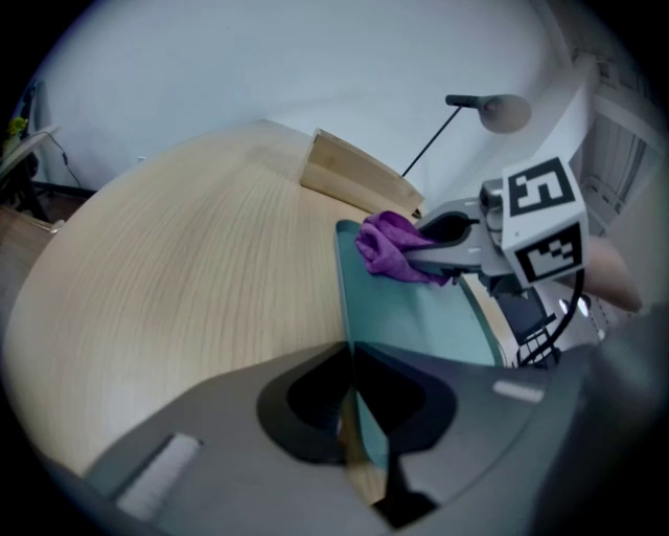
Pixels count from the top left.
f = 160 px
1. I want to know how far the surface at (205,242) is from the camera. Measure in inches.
About 3.9 inches
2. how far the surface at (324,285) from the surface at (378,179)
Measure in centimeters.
About 20.1 centimeters
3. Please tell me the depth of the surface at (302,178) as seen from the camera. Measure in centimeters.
About 21.9 centimeters
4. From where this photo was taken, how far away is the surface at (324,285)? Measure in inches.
About 5.3 inches
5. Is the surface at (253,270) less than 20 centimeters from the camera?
Yes
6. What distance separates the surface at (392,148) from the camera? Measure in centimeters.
About 66.1 centimeters
